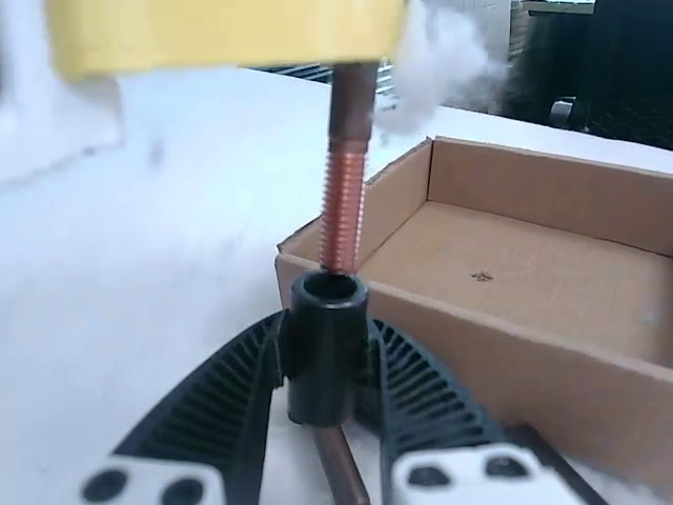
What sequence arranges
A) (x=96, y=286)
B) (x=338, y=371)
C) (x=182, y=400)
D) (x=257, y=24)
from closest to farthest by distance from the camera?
1. (x=257, y=24)
2. (x=182, y=400)
3. (x=338, y=371)
4. (x=96, y=286)

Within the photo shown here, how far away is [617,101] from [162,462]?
0.744m

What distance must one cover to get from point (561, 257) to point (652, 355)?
70mm

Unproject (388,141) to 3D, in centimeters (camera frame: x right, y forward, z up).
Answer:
(3.3, 38.7, 9.1)

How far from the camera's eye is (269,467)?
0.514ft

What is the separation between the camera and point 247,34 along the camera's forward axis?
0.203 feet

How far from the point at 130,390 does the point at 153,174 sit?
198mm

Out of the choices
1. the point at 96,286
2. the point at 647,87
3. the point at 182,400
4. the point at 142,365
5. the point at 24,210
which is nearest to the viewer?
the point at 182,400

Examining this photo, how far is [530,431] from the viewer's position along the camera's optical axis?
15.4cm

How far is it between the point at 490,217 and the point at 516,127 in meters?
0.167

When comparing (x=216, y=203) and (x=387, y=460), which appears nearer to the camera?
(x=387, y=460)

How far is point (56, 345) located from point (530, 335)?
188 mm

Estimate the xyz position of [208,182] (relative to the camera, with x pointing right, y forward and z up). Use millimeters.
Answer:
(-96, 326, 48)

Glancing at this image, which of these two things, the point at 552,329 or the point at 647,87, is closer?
the point at 552,329

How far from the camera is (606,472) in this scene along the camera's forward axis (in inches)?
6.02

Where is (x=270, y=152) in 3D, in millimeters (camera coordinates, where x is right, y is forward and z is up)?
(-60, 370, 79)

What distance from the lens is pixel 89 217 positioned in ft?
0.944

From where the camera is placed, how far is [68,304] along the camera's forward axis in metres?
0.223

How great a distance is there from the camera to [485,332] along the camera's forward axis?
146 mm

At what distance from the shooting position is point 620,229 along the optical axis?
25.1 cm

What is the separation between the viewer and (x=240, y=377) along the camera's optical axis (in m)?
0.099

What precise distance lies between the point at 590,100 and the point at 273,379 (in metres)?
0.711
